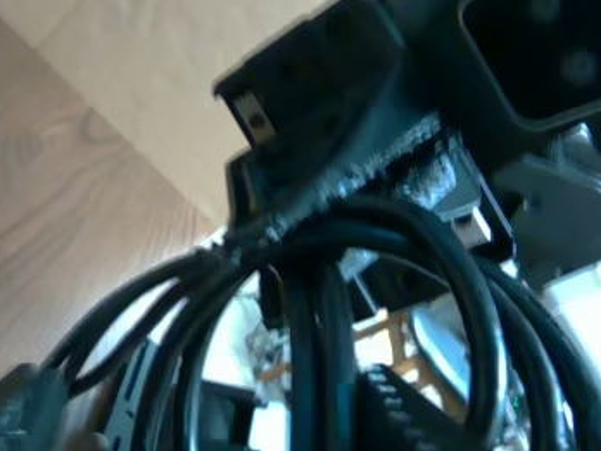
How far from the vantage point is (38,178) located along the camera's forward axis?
61.4 centimetres

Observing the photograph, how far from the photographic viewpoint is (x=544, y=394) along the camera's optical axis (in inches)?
4.69

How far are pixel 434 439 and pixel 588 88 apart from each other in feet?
0.39

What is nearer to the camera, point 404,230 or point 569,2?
point 404,230

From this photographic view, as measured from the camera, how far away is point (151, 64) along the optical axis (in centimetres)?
80.2

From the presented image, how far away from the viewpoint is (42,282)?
1.730ft

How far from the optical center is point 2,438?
6.5 cm

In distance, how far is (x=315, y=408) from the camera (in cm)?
9.7

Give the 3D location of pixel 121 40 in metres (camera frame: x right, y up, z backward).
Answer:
(-0.262, 0.272, -0.783)

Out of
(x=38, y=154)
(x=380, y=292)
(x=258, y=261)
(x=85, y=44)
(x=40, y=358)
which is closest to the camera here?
(x=258, y=261)

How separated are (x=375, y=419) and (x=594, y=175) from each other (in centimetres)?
21.0

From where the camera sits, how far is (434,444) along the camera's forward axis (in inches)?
2.89

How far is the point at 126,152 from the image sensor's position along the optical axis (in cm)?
82.9

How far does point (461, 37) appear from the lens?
0.17 m

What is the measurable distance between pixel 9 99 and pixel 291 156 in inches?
24.72

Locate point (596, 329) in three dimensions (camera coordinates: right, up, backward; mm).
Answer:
(135, -48, -289)

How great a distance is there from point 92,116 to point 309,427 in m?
0.80

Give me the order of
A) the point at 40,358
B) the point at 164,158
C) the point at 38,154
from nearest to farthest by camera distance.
1. the point at 40,358
2. the point at 38,154
3. the point at 164,158

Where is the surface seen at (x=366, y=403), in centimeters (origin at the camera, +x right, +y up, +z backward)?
(0.9, -2.6, -8.6)

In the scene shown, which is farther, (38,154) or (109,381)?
(38,154)

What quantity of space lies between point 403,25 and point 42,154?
587 millimetres

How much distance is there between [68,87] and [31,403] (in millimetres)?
824
